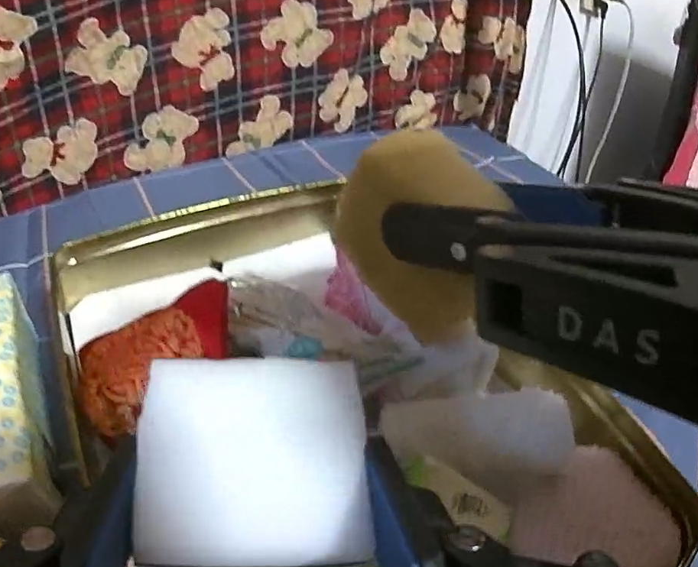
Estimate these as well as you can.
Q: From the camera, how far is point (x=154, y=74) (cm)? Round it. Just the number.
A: 37
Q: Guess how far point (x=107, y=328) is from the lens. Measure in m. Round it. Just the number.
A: 0.23
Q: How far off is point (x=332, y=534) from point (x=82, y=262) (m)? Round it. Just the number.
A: 0.21
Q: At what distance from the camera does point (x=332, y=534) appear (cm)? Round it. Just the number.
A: 9
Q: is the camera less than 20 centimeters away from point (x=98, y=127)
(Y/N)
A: N
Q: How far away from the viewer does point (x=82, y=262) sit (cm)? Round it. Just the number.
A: 23
